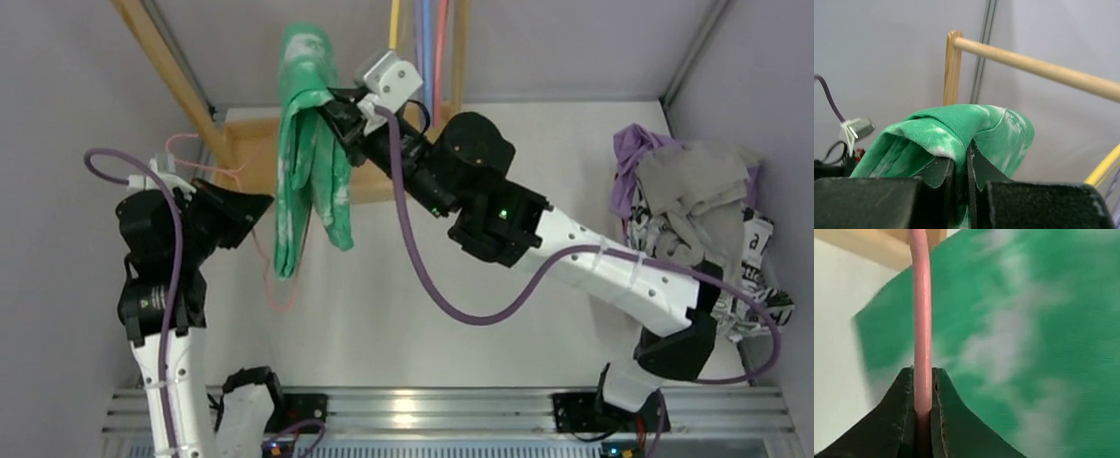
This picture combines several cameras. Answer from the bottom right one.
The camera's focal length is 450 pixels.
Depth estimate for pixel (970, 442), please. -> Approximately 8.6 cm.
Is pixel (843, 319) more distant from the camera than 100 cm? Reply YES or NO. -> NO
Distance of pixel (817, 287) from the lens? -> Close to 49.1 cm.
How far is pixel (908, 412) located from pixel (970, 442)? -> Around 2.2 cm.
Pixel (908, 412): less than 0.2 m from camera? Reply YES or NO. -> YES
